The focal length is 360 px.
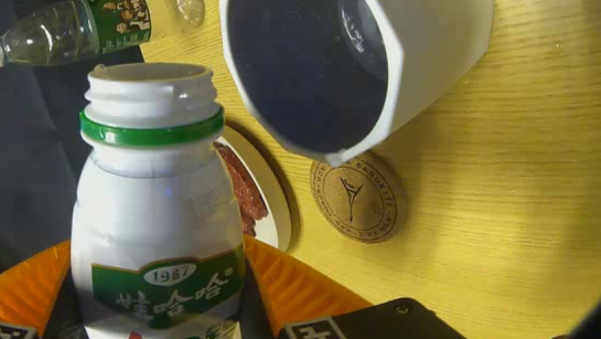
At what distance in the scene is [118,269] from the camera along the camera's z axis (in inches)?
3.60

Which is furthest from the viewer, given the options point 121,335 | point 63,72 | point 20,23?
point 63,72

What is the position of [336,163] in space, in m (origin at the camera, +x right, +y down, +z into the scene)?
(0.011, -0.002, 0.114)

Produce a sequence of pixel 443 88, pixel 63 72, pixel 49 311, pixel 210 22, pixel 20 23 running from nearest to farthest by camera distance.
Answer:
1. pixel 49 311
2. pixel 443 88
3. pixel 20 23
4. pixel 210 22
5. pixel 63 72

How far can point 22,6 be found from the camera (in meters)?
0.448

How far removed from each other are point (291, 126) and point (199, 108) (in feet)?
0.143

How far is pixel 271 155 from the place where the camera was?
13.87 inches

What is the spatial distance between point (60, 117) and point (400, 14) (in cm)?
63.6

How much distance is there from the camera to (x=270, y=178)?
34.2 centimetres

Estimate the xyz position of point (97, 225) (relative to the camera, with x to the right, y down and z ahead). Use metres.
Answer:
(-0.055, 0.021, 0.090)

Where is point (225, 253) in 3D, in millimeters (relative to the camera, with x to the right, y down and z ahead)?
(-21, 30, 109)

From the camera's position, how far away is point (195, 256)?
0.326 ft

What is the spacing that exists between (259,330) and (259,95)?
0.092 meters

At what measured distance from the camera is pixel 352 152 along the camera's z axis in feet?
0.359

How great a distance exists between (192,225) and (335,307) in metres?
0.053

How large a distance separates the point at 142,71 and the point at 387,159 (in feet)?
0.625

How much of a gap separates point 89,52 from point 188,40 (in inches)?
5.78

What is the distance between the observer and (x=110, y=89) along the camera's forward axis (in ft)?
0.259

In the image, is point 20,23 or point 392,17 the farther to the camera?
point 20,23

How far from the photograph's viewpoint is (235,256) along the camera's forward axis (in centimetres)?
11.6

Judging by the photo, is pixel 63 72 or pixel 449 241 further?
pixel 63 72

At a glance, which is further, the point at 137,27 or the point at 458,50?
the point at 137,27

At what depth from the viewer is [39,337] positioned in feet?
0.215
